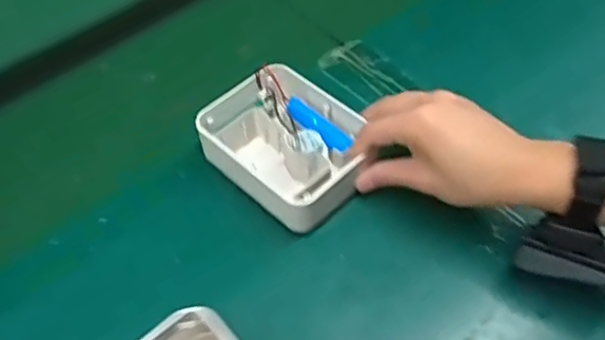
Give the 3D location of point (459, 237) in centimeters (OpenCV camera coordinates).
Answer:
(12.1, 5.2, 48.9)

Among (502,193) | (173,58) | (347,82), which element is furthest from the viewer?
(173,58)

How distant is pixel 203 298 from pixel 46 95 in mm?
295

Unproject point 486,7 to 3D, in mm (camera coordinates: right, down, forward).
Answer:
(198, -174, 678)

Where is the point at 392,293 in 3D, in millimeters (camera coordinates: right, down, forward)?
(65, 88, 454)

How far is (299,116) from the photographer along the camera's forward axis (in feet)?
1.724

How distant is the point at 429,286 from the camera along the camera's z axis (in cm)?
46.0

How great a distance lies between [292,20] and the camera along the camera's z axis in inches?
26.77

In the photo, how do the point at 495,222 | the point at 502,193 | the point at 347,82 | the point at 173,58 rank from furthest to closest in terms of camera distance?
the point at 173,58 → the point at 347,82 → the point at 495,222 → the point at 502,193

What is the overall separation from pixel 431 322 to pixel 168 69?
0.363 meters

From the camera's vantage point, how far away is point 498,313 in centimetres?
45.0

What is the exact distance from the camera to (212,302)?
0.476 metres

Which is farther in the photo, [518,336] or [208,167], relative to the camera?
[208,167]

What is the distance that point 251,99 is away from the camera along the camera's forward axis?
528 mm

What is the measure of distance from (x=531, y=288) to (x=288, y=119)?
23.3cm

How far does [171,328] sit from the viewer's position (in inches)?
15.71

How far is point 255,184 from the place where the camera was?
484 millimetres

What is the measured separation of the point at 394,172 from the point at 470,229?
77mm

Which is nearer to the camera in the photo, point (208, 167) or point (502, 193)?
point (502, 193)

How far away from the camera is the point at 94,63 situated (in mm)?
648

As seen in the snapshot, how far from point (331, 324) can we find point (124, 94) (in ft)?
1.019

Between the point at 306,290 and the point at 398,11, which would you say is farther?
the point at 398,11

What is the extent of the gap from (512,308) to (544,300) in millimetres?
26
